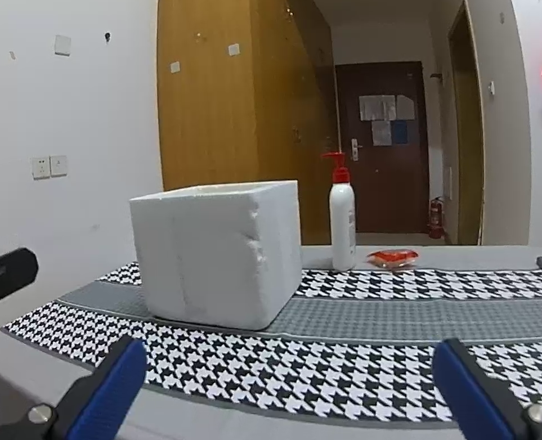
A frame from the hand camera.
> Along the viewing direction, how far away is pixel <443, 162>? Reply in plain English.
Around 3.43 m.
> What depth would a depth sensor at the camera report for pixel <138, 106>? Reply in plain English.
Its depth is about 1.63 m.
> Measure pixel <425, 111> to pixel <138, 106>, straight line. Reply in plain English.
Roughly 3.11 m.
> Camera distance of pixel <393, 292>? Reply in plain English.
Estimated at 0.45 m.
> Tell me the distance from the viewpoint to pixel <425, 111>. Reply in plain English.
3.49 m from the camera.
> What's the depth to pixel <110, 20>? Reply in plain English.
That's 1.36 m.
